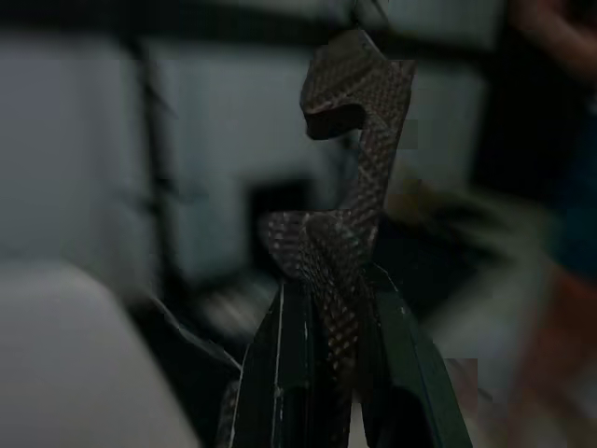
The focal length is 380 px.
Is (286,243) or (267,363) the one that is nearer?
(267,363)

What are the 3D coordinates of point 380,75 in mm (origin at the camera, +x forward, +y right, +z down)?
(112, 24, -42)

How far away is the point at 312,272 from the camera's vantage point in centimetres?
8.6

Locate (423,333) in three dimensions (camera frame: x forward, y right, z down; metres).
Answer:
(0.075, 0.025, 0.023)

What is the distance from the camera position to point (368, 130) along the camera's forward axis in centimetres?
10.7

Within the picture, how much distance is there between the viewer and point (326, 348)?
81 mm

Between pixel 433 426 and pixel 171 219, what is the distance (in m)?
0.87

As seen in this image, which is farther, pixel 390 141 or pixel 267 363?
pixel 390 141

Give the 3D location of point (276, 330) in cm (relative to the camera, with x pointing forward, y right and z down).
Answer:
(7.4, -0.5, 2.2)

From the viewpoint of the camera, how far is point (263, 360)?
0.232 feet

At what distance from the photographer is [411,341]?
7.2 centimetres

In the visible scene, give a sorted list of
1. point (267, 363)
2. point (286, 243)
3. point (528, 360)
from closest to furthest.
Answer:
point (267, 363) → point (286, 243) → point (528, 360)

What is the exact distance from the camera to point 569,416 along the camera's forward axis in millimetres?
882

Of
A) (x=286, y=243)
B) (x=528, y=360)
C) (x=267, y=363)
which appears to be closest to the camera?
(x=267, y=363)

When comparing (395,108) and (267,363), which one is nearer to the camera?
(267,363)

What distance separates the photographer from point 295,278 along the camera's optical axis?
0.09 meters

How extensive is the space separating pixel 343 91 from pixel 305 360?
8.0 centimetres

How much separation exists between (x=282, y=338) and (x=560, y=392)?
1.09 meters

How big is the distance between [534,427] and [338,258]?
1.03 m

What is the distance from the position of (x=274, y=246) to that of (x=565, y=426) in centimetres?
107.6

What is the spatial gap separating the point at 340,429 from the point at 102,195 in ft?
2.72

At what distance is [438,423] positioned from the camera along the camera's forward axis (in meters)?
0.06

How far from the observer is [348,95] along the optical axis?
11.4 cm
